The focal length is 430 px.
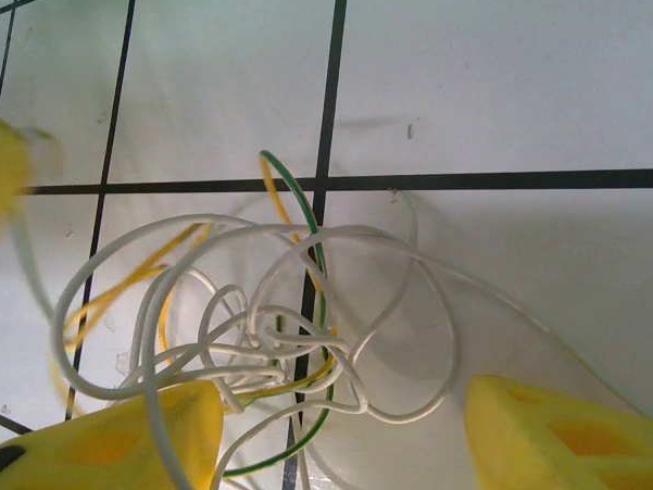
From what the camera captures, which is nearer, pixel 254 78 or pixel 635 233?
pixel 635 233

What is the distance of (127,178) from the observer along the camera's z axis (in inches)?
6.40

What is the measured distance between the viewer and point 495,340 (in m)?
0.093

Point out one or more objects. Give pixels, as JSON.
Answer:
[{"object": "knot", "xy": [278, 342]}, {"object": "yellow wire", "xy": [270, 185]}]

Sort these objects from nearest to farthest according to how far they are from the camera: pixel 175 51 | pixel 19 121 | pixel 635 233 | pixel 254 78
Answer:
pixel 635 233, pixel 254 78, pixel 175 51, pixel 19 121

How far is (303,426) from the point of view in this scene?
0.373ft

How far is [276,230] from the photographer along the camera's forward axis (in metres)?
0.122

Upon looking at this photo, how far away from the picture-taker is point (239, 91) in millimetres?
140

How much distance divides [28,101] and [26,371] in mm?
126

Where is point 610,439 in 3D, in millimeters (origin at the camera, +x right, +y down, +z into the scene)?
(46, 31, 68)

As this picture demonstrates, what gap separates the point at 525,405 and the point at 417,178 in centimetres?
5.7

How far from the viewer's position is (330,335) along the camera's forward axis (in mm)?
110

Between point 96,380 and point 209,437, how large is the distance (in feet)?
0.305

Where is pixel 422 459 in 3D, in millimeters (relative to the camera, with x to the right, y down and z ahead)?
(22, 49, 98)

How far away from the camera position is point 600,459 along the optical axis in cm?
5.9

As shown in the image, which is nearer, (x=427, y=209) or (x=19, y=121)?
(x=427, y=209)

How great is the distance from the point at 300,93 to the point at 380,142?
0.032m

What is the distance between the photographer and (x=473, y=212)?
3.91 inches
